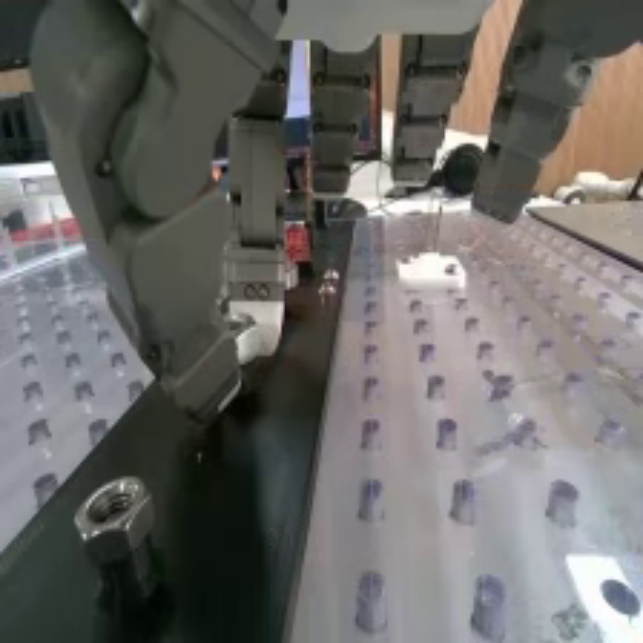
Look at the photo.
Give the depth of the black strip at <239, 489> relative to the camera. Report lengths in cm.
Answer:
Around 10.1cm.
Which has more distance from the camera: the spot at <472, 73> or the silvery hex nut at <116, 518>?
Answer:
My answer is the spot at <472, 73>.
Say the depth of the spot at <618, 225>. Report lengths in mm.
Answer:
That's 335mm.
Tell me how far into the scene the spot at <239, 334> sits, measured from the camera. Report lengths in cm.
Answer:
I'd say 13.8cm.
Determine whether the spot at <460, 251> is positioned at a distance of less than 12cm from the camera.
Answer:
no
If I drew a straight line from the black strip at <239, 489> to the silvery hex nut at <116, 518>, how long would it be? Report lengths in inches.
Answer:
It comes to 1.2in.
